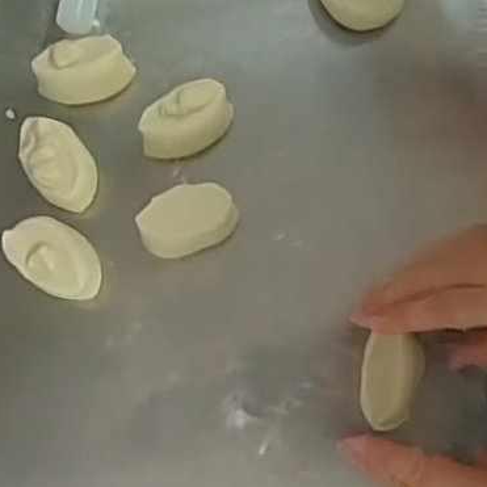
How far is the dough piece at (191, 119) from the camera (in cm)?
53.4
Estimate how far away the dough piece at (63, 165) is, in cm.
51.3
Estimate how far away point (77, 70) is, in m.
0.524
